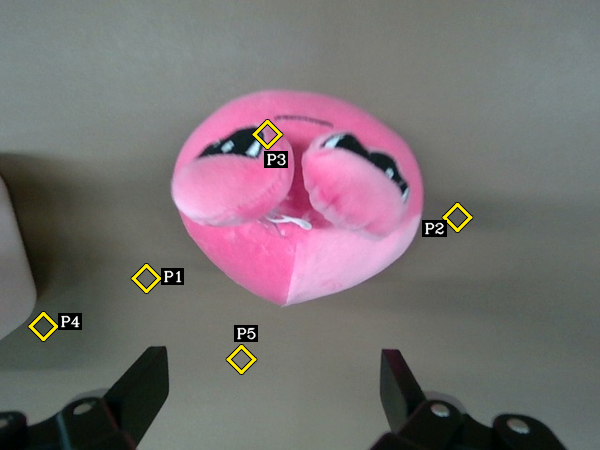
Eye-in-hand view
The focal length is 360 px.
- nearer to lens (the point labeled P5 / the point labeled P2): the point labeled P2
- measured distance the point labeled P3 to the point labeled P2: 22.7cm
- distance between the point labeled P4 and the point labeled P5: 23.4cm
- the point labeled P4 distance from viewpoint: 41.5cm
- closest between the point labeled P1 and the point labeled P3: the point labeled P3
